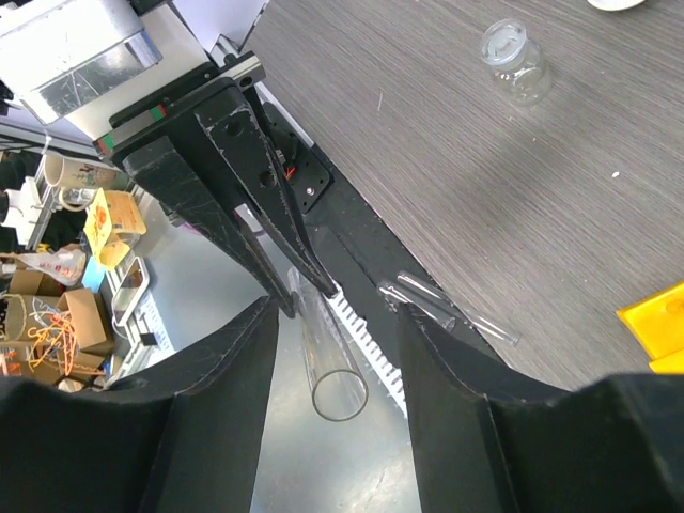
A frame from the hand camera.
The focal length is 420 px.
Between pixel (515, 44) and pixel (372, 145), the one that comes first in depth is pixel (515, 44).
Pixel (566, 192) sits 15.2 inches from the camera.
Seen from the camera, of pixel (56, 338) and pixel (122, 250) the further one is pixel (56, 338).
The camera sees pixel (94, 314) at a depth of 106.6 inches.
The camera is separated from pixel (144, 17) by 5.2 inches.
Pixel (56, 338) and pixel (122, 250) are 95.5 inches apart.
